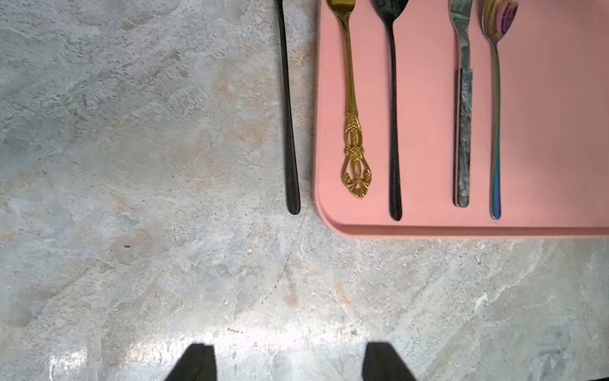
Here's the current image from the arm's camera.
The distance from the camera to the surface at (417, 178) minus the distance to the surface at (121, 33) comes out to 8 centimetres.
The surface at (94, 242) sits 22 centimetres from the camera.
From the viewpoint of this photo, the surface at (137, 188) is 23 centimetres away.
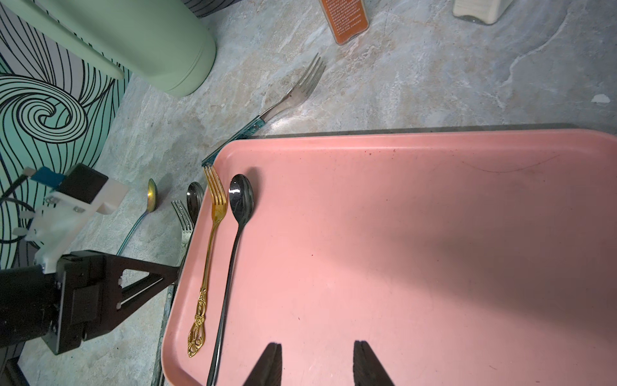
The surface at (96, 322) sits 20 centimetres from the camera.
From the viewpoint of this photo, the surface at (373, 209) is 19 centimetres away.
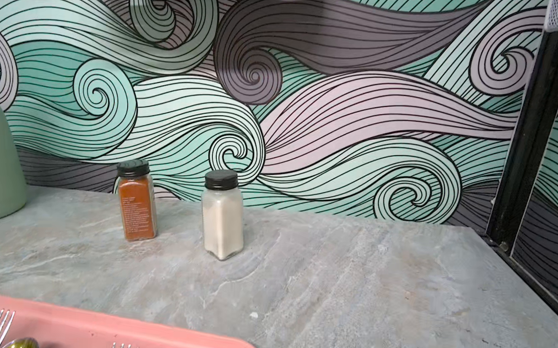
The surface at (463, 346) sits 27 centimetres from the camera.
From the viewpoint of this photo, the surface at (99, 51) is 54 centimetres away.
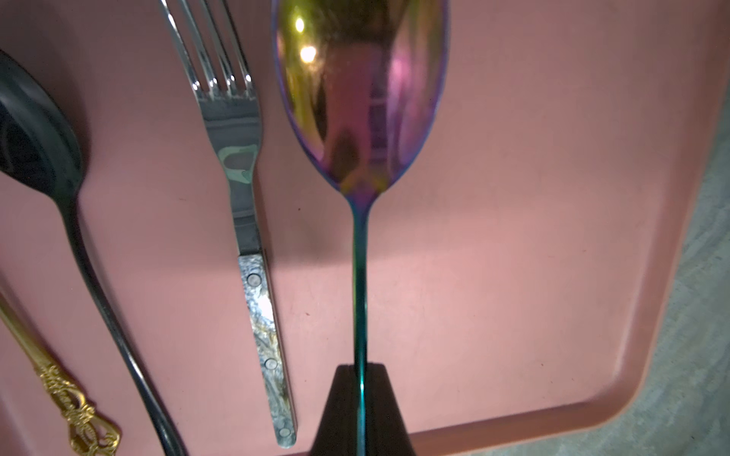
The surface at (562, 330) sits 16 centimetres from the camera.
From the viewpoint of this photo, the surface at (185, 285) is 13 centimetres away.
